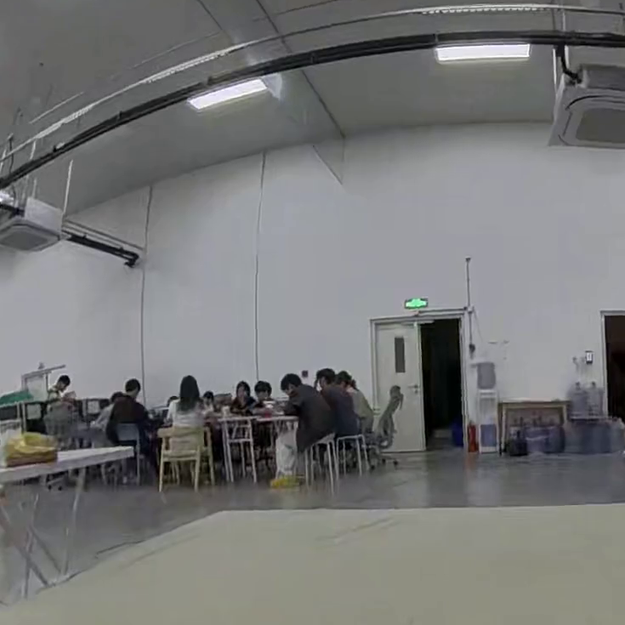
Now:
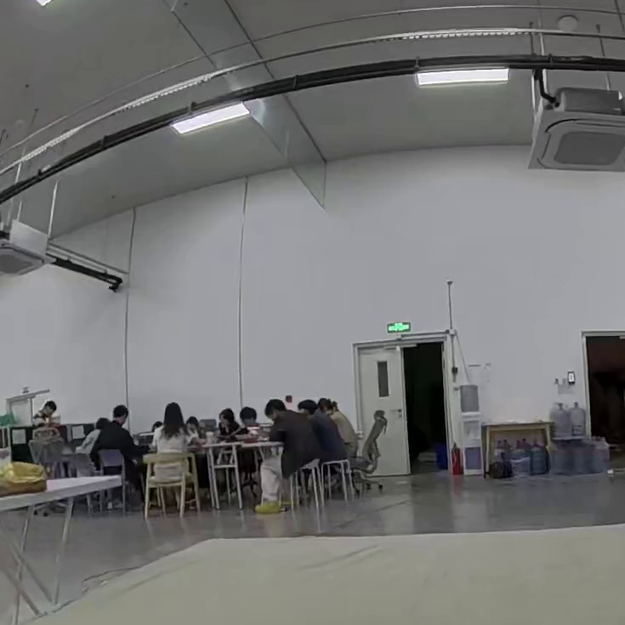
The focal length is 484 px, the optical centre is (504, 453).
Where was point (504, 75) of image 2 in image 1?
[525, 51]
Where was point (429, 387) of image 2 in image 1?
[447, 363]
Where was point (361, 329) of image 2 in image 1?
[378, 305]
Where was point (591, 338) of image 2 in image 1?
[610, 317]
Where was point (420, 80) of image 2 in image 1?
[440, 55]
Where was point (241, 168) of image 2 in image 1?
[258, 144]
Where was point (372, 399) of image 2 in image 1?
[388, 374]
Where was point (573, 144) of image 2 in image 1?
[595, 122]
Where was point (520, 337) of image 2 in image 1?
[538, 315]
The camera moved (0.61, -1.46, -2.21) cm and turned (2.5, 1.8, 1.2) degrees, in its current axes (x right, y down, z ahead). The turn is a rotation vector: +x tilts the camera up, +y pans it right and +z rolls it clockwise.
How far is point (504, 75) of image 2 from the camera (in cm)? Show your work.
Same point in image 1: (525, 51)
Lens distortion: too large to triangulate
Estimated depth ≈ 497.2 cm
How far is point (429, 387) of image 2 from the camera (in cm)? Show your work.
Same point in image 1: (447, 363)
Lens distortion: small
Without the rotation = (447, 363) rotated by (-2.5, -1.8, -1.2) degrees = (430, 386)
Disparity in x = 430 − 429 = 1 px, too small to triangulate
Estimated depth ≈ 747.1 cm
